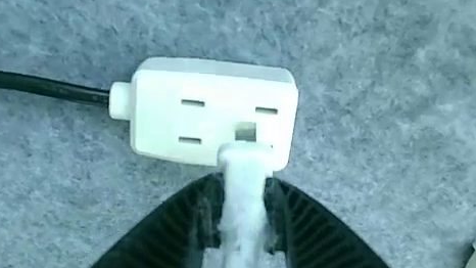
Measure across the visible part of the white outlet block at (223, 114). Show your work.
True size ≈ 5.7 cm
Endpoints: (109, 102), (294, 122)
Size in the image = sqrt((294 - 109)^2 + (122 - 102)^2) = 186 px
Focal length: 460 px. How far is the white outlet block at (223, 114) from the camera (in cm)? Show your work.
Depth = focal length * true size / size in the image = 460 * 5.7 / 186 = 14.1 cm
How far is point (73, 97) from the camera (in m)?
0.15
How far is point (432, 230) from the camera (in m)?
0.18
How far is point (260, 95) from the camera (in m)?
0.14
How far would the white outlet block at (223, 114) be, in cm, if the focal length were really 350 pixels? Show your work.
Depth = focal length * true size / size in the image = 350 * 5.7 / 186 = 10.7 cm
